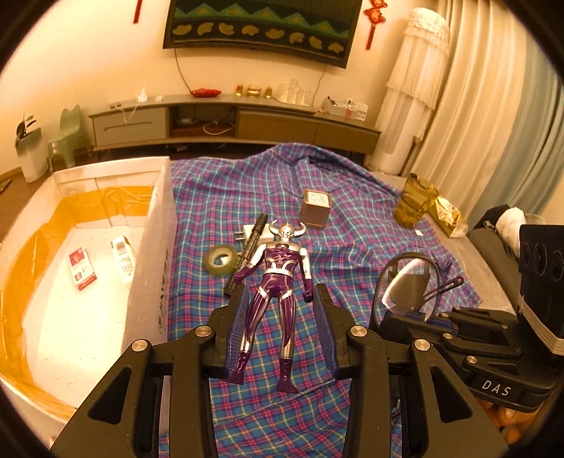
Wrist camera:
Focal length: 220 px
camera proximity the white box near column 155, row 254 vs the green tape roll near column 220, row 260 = the white box
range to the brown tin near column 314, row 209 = 14.3 inches
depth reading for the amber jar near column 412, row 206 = 16.6 inches
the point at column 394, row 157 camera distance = 66.3 inches
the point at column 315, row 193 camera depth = 15.1 inches
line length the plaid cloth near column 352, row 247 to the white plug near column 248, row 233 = 6.3 inches
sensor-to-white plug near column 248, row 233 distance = 12.7 inches
